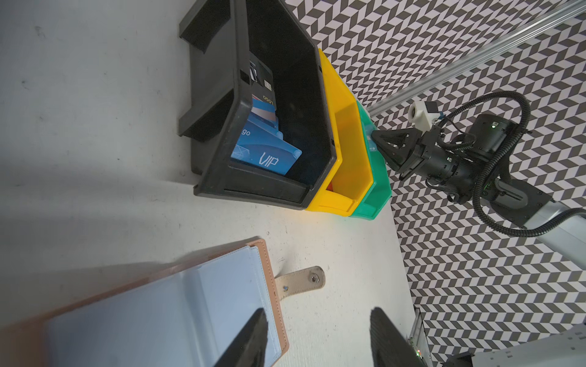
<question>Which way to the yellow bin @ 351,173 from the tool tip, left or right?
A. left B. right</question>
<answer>B</answer>
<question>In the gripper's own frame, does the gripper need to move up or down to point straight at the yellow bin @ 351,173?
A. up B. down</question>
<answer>B</answer>
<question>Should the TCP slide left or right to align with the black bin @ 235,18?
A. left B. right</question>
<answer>A</answer>
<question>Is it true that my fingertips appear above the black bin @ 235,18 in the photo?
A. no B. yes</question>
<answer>A</answer>
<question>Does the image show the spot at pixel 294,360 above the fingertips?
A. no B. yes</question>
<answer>A</answer>
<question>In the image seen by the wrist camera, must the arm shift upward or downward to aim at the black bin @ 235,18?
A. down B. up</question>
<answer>B</answer>
